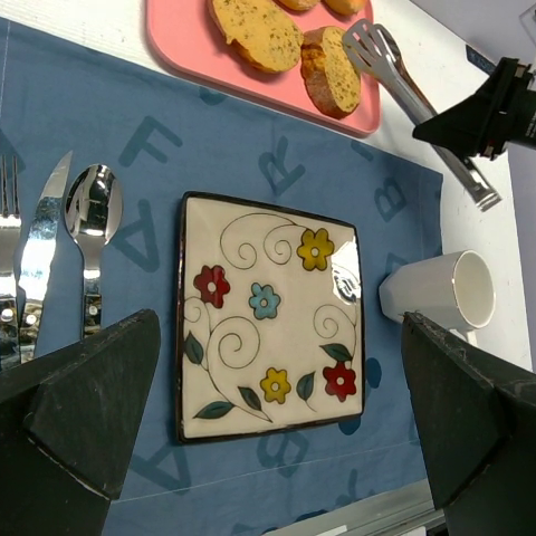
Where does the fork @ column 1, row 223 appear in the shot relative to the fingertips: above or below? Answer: above
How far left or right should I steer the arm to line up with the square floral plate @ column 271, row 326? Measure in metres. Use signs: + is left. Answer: 0.017
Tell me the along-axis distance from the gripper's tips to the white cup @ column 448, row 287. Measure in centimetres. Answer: 18.9
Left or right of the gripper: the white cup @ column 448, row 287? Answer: right
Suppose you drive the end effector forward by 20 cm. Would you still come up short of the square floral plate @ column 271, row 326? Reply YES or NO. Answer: NO
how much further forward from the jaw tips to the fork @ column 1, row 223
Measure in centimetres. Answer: 13.5
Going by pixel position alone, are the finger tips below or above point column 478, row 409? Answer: above
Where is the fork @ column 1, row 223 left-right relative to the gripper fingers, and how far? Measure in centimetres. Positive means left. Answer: 20.0
